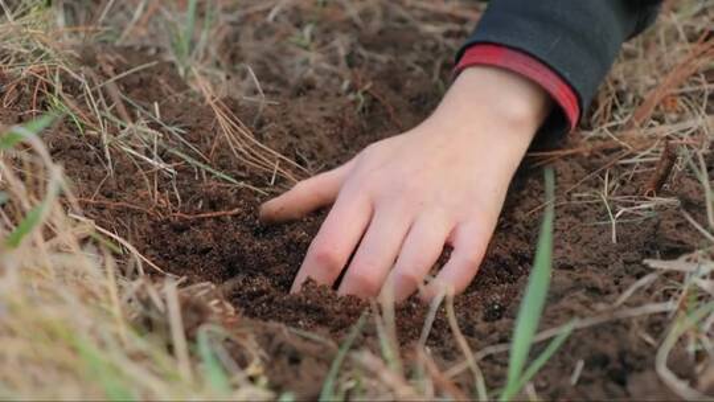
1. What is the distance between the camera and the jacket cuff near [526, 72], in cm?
98.1 cm
